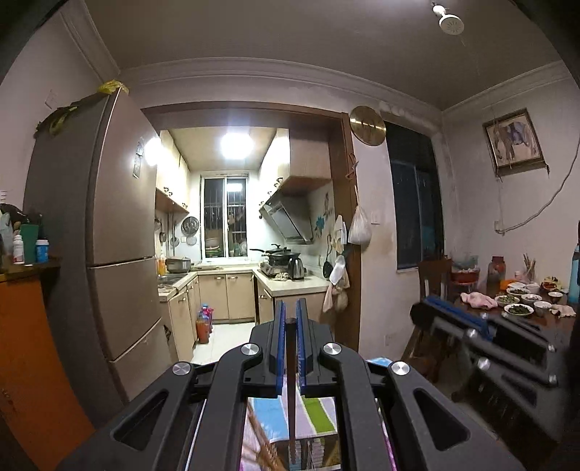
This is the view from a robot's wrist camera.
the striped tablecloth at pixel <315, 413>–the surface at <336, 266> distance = 1.24 m.
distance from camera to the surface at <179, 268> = 2.65 m.
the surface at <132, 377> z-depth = 0.62 m.
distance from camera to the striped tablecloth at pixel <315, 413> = 0.45 m.
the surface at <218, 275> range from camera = 2.95 m.
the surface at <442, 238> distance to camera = 1.95 m.
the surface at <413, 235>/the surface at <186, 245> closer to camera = The surface at <413, 235>.
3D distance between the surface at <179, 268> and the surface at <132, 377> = 2.19 m.
